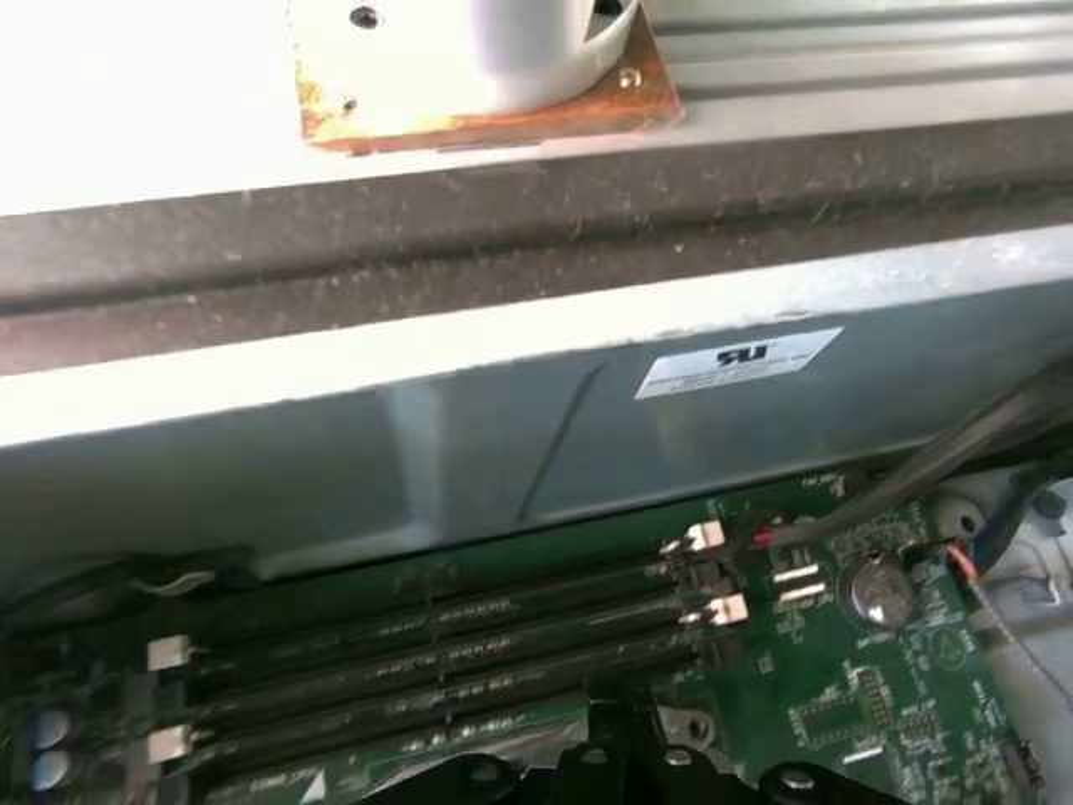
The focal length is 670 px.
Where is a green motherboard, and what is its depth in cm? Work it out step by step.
Pixel: (307, 691)
Opposite edges: (20, 641), (974, 638)
Size in the image = sqrt((974 - 20)^2 + (641 - 638)^2) = 954 px
Physical size: about 27.2 cm
Distance from the camera = focal length * physical size / size in the image = 670 * 27.2 / 954 = 19.1 cm
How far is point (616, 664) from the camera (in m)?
0.18
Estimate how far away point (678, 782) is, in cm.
10.3
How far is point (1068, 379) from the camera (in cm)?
12.7
